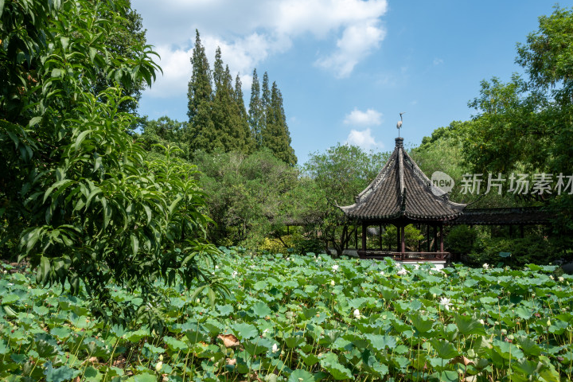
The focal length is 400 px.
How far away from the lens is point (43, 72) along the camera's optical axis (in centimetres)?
196

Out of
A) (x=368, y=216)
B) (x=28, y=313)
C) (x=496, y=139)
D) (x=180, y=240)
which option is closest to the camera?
(x=180, y=240)

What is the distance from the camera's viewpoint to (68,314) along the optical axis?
387 centimetres

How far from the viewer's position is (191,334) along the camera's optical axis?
2905mm

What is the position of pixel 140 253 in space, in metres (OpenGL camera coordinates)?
(-0.81, -0.35, -2.25)

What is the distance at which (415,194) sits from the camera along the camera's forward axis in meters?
12.6

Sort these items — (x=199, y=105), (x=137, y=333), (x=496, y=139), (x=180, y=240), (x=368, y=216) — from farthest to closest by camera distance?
1. (x=199, y=105)
2. (x=496, y=139)
3. (x=368, y=216)
4. (x=137, y=333)
5. (x=180, y=240)

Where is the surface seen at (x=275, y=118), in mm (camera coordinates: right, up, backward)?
(-915, 6230, -34175)

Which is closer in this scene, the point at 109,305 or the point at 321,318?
the point at 109,305

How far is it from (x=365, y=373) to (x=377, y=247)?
16.0 meters

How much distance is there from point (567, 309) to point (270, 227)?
11.4 metres

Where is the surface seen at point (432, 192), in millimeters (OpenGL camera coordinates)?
(4575, -60, -12538)

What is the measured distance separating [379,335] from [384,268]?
4.08m

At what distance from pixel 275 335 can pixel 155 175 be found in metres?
1.96

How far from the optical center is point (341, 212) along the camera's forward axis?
50.7 ft

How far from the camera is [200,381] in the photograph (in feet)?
8.63

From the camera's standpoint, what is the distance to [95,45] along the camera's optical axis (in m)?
2.11

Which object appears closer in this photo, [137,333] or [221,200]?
[137,333]

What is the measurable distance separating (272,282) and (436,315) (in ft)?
6.34

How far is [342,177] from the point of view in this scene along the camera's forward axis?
1601cm

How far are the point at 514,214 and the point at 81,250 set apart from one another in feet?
57.1

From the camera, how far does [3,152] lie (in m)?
1.84
